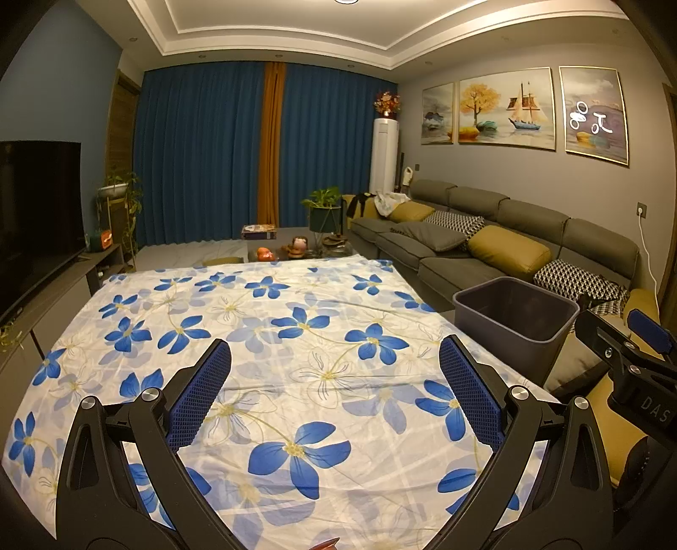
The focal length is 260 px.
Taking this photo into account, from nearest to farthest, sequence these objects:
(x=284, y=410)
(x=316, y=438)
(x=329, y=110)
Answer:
(x=316, y=438)
(x=284, y=410)
(x=329, y=110)

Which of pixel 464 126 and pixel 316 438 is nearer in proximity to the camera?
pixel 316 438

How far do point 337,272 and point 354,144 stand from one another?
311.7cm

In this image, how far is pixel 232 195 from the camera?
2938 mm

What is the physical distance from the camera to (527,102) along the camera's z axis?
1392 millimetres

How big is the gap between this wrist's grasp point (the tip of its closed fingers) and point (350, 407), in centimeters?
19.0

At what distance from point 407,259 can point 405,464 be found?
170.5 cm

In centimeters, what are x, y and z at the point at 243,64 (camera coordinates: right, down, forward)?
(-117.7, -259.5, 233.7)

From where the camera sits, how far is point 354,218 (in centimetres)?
277.1

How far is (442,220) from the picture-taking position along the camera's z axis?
2.13 meters

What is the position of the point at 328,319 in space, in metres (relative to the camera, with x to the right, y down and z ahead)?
(-0.013, 0.089, 0.454)

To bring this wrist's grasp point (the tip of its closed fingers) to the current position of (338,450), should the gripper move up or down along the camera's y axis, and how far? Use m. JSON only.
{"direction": "down", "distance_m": 0.148}

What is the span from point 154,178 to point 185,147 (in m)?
0.55

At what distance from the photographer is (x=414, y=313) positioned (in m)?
0.48

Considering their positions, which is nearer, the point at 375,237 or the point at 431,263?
the point at 431,263

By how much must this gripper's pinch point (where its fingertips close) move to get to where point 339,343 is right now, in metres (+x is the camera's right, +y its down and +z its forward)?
(0.006, 0.081, 0.258)

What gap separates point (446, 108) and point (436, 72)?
59.8 cm

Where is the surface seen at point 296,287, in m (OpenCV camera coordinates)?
(-0.087, 0.039, 0.562)

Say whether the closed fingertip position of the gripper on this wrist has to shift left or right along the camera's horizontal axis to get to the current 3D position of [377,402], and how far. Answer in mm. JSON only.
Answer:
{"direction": "right", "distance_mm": 51}

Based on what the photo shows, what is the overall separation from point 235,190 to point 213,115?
3.422ft

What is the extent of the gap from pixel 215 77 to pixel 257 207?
6.163 feet

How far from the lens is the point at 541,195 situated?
152.1 centimetres

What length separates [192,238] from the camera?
2909 millimetres

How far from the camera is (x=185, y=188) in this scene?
105.42 inches

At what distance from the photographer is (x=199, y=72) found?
2169mm

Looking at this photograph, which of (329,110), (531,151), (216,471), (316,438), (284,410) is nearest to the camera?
(216,471)
